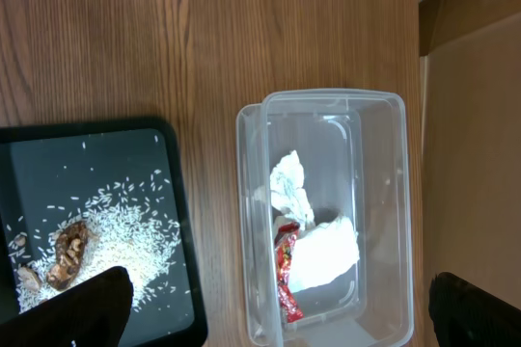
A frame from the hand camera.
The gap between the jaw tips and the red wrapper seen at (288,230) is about 11.2 inches.
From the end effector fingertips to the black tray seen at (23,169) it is 13.6 inches.
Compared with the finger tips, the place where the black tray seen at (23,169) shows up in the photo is higher.
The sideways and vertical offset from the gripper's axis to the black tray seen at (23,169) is 10.4 inches to the left and 2.4 inches down.
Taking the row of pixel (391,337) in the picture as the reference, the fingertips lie above it.
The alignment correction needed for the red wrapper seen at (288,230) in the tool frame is 0.3 inches to the right and 6.1 inches down.
